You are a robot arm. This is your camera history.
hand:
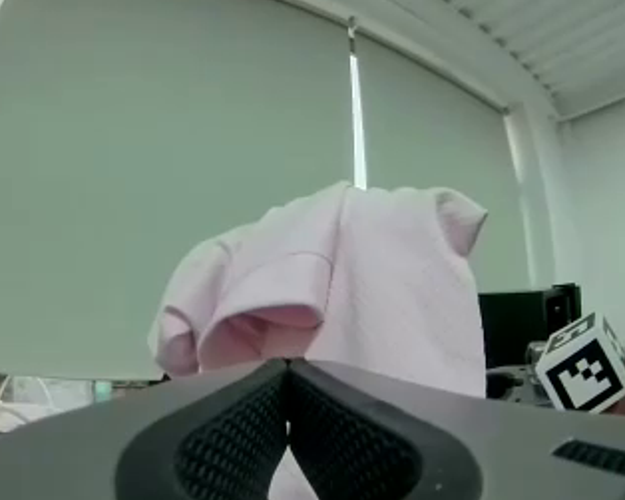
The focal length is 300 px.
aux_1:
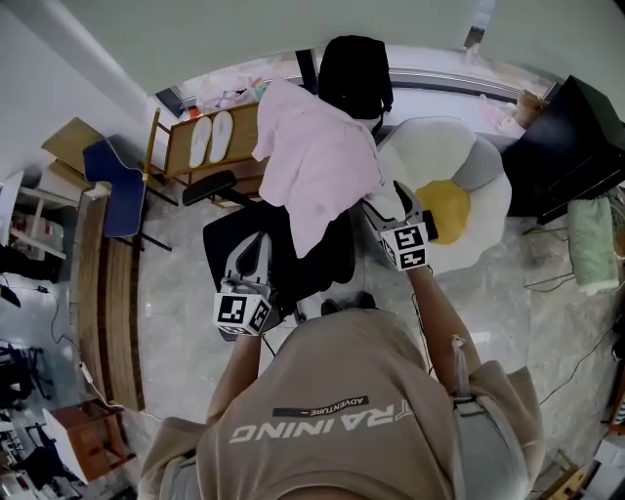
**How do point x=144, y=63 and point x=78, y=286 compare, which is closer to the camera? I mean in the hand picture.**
Point x=78, y=286.

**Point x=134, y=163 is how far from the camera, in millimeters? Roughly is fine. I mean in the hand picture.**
Estimated at 932mm.

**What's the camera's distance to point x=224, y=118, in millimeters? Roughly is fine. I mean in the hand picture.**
The depth is 1114mm.

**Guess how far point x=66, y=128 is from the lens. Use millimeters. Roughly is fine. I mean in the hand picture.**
The camera is 804mm from point x=66, y=128.

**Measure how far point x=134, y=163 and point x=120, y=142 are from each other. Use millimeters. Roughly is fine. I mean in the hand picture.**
Best guess: 100mm.

